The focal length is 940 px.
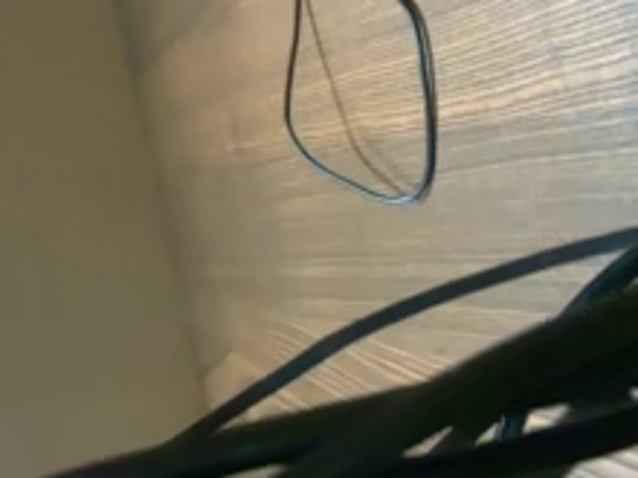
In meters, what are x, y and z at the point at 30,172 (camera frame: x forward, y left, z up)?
(0.911, 0.289, 0.067)

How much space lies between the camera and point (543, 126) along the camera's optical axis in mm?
391

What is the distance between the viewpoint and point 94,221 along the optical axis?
93.9cm

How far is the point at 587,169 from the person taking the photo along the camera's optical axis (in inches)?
14.65

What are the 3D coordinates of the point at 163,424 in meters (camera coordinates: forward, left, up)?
(0.981, 0.166, -0.197)

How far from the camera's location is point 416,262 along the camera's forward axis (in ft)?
1.668

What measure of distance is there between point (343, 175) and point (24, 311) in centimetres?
48.4

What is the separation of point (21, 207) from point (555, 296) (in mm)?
639

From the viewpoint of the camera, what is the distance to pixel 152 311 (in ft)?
3.171

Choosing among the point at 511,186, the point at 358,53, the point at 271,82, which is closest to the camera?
the point at 511,186

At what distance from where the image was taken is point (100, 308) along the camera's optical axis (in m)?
0.945

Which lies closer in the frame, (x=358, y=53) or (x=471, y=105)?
(x=471, y=105)

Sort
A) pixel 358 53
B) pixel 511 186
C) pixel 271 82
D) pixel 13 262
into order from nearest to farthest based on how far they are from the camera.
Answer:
pixel 511 186 → pixel 358 53 → pixel 271 82 → pixel 13 262

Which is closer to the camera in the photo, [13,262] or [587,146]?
[587,146]

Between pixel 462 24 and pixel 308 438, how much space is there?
36.8cm

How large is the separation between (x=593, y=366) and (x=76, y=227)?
0.891 metres

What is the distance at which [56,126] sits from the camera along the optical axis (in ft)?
3.008

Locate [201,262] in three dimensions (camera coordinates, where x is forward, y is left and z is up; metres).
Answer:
(0.887, 0.114, -0.022)

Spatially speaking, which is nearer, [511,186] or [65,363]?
[511,186]

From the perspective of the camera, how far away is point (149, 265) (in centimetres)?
96.3

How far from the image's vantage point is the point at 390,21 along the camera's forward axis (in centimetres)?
47.4

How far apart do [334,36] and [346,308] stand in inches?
6.79

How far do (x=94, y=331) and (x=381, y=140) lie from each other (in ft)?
1.732
